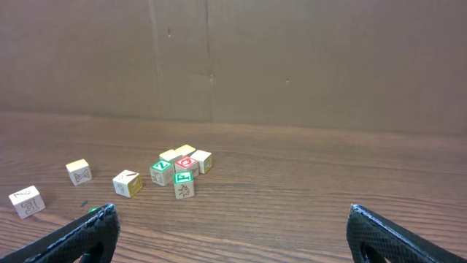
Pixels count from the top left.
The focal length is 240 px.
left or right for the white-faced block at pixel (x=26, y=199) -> left
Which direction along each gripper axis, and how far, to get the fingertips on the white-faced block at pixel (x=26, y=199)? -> left by 29.8cm, down by 16.2cm, forward by 19.4cm
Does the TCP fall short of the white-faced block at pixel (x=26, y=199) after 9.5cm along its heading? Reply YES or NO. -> YES
